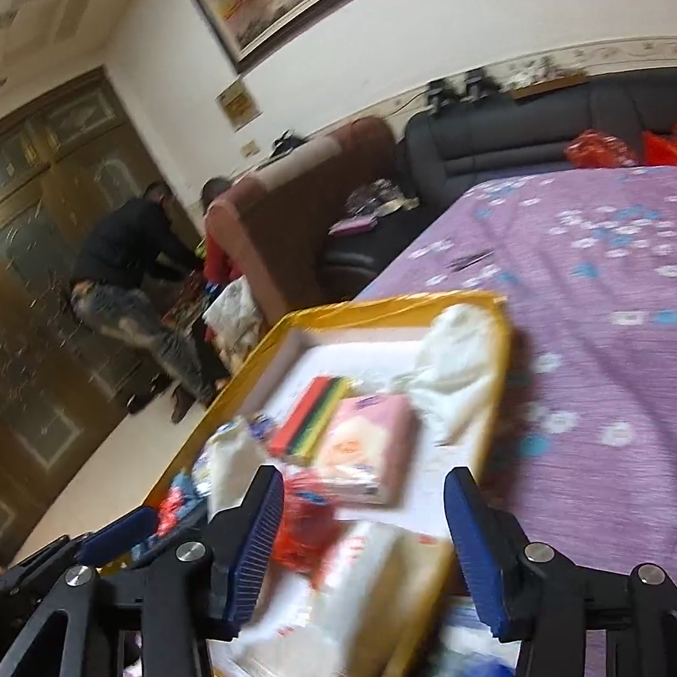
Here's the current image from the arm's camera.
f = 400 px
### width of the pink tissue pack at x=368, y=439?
Looks like 0.059 metres.

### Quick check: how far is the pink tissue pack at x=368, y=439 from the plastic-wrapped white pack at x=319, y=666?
roughly 0.149 metres

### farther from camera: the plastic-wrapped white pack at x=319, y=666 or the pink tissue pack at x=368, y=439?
The pink tissue pack, it's more distant.

